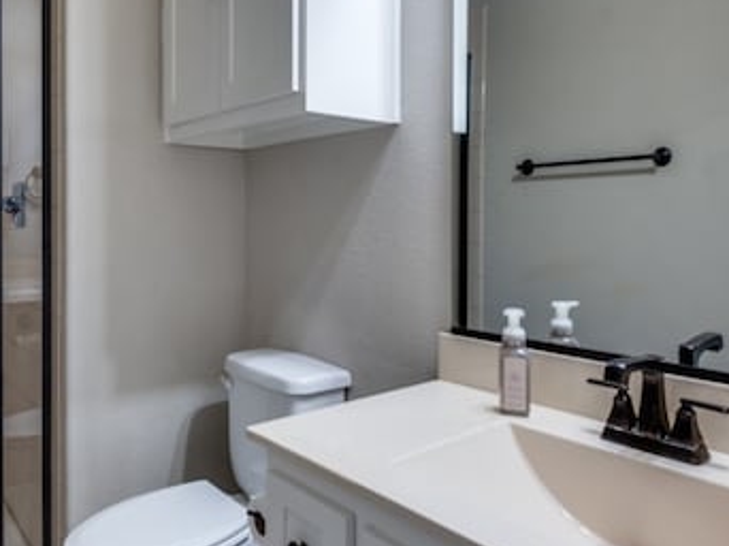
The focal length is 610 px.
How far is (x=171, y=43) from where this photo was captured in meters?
1.65

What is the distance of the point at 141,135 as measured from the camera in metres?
1.73

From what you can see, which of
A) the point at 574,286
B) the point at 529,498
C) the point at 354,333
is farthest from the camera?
the point at 354,333

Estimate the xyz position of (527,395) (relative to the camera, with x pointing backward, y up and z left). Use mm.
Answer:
(-1138, -216, -285)

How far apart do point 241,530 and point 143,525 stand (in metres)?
0.23

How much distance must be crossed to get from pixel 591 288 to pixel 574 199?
18 centimetres

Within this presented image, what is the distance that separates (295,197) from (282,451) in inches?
37.1

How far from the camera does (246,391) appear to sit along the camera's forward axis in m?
1.62

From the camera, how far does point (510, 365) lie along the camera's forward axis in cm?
115

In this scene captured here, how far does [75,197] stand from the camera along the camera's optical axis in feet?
5.26

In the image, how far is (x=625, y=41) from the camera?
1137 millimetres

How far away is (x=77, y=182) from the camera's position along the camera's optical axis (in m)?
1.61

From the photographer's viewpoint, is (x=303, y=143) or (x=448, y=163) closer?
(x=448, y=163)

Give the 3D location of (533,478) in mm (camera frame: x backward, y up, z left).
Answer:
(-1034, -329, -268)

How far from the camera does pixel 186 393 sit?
1872mm

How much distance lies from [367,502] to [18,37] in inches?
64.1

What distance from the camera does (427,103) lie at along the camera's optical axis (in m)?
1.38

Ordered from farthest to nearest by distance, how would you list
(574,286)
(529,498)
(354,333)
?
(354,333) > (574,286) > (529,498)

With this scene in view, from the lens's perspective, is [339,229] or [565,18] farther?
[339,229]

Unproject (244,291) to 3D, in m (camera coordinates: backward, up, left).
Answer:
(-1.98, -0.06, 0.40)

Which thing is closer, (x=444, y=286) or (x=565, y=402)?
(x=565, y=402)

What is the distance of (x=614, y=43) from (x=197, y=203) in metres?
1.22

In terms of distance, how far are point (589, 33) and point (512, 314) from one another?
0.55 m
